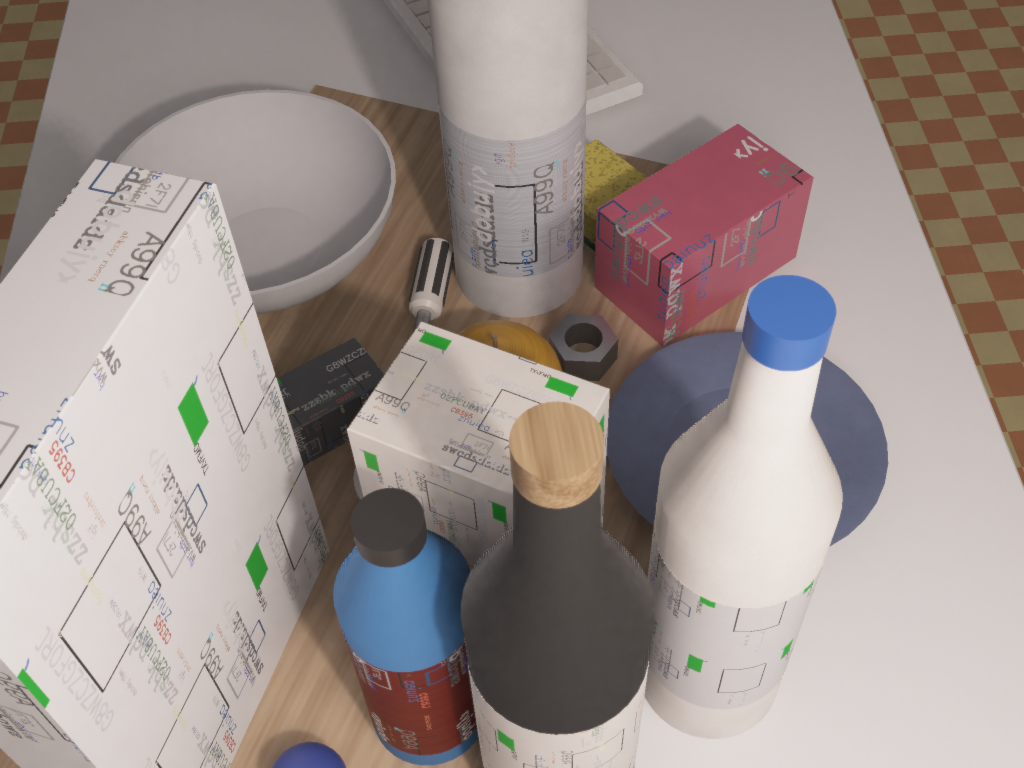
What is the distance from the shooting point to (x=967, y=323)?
63.72 inches

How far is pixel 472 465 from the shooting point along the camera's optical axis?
52.0 centimetres

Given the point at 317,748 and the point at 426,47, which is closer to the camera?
the point at 317,748

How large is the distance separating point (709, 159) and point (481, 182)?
164 millimetres

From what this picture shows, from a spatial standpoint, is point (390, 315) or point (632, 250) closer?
point (632, 250)

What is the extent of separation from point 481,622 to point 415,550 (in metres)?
0.049

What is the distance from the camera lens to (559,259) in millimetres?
774

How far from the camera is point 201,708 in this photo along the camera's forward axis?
1.878 ft

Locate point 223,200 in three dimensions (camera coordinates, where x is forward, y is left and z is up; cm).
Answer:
(87.2, 21.0, 13.3)

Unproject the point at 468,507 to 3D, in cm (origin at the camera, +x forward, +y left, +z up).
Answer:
(53.8, 2.0, -5.5)

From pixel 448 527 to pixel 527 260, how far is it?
0.250 metres

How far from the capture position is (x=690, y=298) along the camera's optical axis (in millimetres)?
767

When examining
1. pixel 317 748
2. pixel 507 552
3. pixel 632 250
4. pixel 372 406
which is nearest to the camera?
pixel 507 552

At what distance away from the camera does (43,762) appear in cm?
50.7

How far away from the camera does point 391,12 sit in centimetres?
102.0

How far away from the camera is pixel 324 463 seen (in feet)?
2.425

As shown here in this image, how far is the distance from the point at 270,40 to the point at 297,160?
18.2 centimetres
